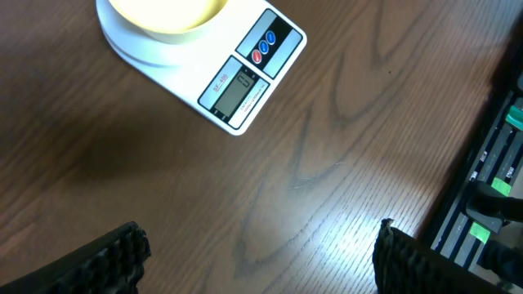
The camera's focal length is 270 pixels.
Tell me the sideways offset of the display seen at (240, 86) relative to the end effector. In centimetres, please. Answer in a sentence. Centering the tool tip on the display seen at (240, 86) calls for a sideways translation of 2.6 centimetres left.
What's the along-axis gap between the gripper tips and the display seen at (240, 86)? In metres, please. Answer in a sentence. The forward distance from the fingertips along the gripper's pointing direction to the display seen at (240, 86) is 0.229 metres.
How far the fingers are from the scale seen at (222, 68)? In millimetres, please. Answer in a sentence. The gap between the jaw tips and the scale seen at (222, 68) is about 239 millimetres.
